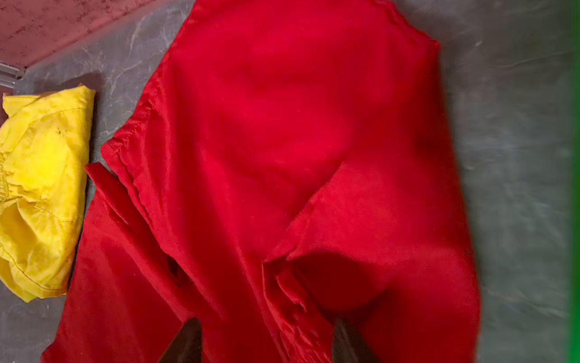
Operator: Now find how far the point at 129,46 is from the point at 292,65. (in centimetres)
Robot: 27.5 cm
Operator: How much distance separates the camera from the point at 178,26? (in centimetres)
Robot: 35.8 cm
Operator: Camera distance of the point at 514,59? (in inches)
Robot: 7.9 in
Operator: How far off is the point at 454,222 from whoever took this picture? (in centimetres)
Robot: 19.1 cm
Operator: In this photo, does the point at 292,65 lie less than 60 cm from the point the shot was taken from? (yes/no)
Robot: yes
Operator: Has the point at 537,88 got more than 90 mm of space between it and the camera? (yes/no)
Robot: yes
